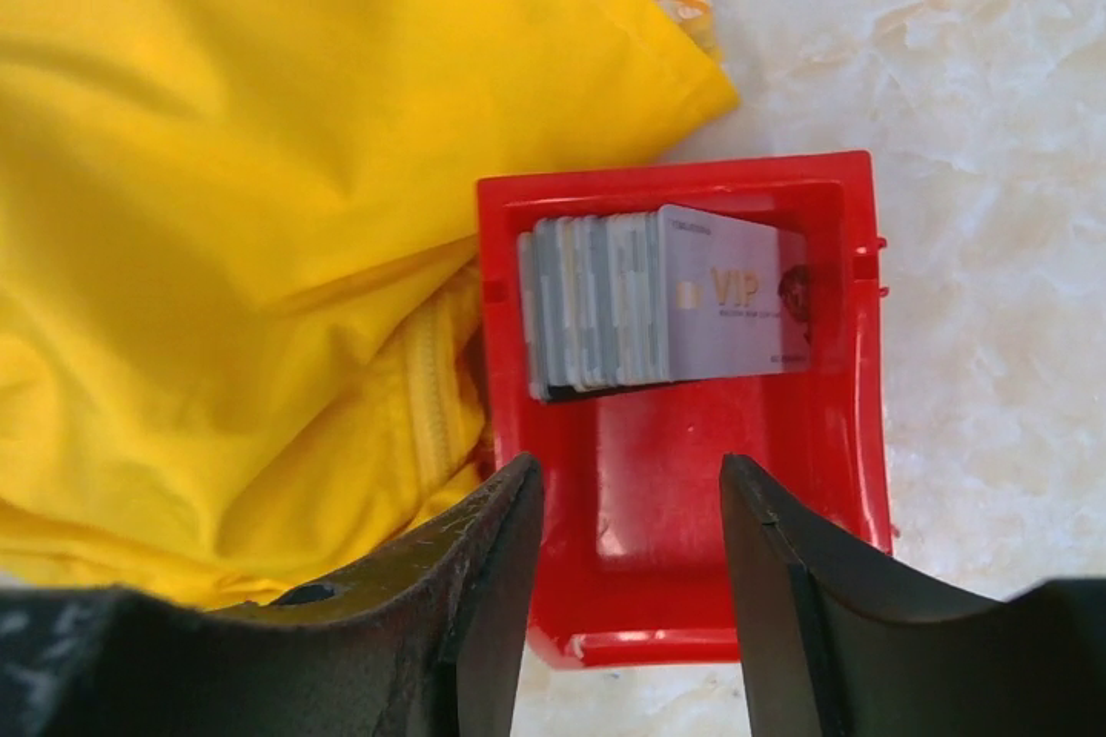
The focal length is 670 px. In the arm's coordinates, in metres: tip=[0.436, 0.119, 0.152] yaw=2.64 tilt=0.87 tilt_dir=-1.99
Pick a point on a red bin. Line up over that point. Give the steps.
Red bin: pixel (630, 607)
Where the gripper would land: (669, 421)
Gap right in the image ≈ -0.013 m
Gap up in the image ≈ -0.071 m
Image right, in the arm's axes = (cos(yaw), sin(yaw)) = (cos(2.64), sin(2.64)) = (-0.877, 0.481)
Image up, in the arm's axes = (-sin(yaw), cos(yaw)) = (-0.481, -0.877)
Move = gap right * image right + gap up * image up = -0.013 * (-0.877, 0.481) + (-0.071) * (-0.481, -0.877) = (0.046, 0.056) m
Target = tip + move = (0.436, 0.119) + (0.046, 0.056) = (0.482, 0.175) m
Length of the move = sqrt(0.046^2 + 0.056^2) = 0.072 m
Lined up before moving (within 0.02 m)? 0.072 >= 0.02, so no
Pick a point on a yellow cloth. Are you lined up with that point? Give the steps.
Yellow cloth: pixel (251, 142)
Where the gripper would land: (669, 421)
Gap right in the image ≈ -0.131 m
Gap up in the image ≈ 0.095 m
Image right, in the arm's axes = (cos(yaw), sin(yaw)) = (cos(2.64), sin(2.64)) = (-0.877, 0.481)
Image up, in the arm's axes = (-sin(yaw), cos(yaw)) = (-0.481, -0.877)
Move = gap right * image right + gap up * image up = -0.131 * (-0.877, 0.481) + 0.095 * (-0.481, -0.877) = (0.069, -0.146) m
Target = tip + move = (0.436, 0.119) + (0.069, -0.146) = (0.505, -0.027) m
Length of the move = sqrt(0.069^2 + (-0.146)^2) = 0.161 m
Lined up (within 0.02 m)? 0.161 >= 0.02, so no
